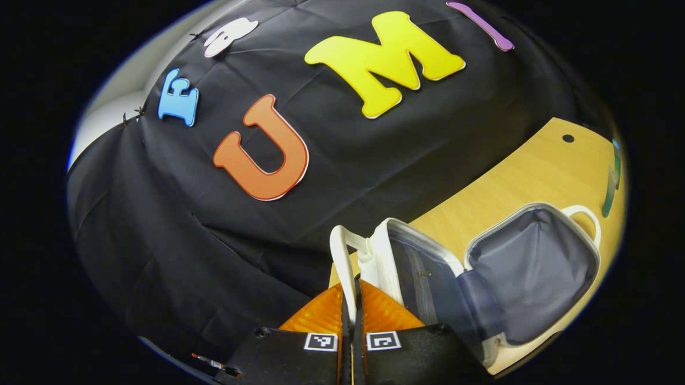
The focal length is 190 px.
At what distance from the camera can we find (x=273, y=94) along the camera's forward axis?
393mm

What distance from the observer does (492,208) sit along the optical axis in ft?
1.15

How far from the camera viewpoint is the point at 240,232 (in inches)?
22.18

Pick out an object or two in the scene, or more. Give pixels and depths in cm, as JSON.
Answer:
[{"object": "wooden table", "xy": [507, 182], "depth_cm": 36.1}]

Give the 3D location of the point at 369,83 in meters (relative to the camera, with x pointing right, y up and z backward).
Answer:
(0.057, 0.290, -0.362)

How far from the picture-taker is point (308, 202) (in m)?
0.51

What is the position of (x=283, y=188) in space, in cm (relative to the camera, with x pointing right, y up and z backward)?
(-16.4, 1.3, -50.0)

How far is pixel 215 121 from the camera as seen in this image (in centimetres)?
43.0

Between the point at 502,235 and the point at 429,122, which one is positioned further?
the point at 429,122

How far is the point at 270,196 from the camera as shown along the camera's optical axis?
1.687ft

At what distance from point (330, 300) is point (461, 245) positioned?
0.37 metres

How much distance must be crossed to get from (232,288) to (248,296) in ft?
0.21

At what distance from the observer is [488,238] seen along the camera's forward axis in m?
0.25

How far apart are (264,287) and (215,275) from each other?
0.18 m

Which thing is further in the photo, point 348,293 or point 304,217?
point 304,217

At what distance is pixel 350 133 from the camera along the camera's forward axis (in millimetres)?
421

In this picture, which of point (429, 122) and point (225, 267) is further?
point (225, 267)

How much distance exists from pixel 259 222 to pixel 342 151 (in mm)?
366
